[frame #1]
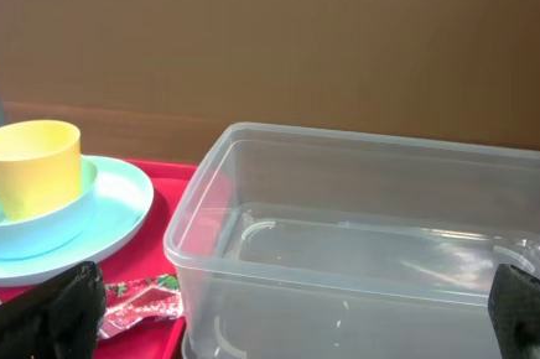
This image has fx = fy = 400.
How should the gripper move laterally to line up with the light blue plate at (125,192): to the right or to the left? left
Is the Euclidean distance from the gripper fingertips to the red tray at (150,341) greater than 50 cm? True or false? false
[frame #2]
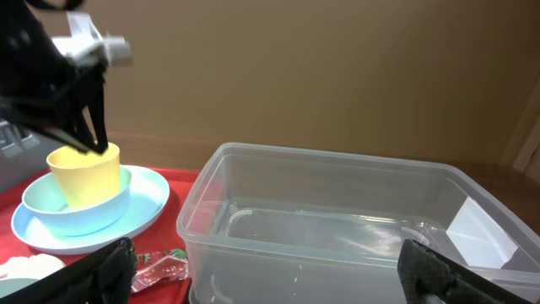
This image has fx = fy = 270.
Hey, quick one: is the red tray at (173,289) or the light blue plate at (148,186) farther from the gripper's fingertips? the light blue plate
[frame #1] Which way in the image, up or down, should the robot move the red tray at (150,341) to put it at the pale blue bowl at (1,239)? up
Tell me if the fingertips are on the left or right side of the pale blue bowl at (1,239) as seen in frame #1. right
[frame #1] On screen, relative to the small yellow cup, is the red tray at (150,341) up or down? down
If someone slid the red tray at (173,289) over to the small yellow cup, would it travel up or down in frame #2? up
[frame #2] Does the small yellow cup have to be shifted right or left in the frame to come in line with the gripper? right
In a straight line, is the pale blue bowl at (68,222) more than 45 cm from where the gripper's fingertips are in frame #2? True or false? false
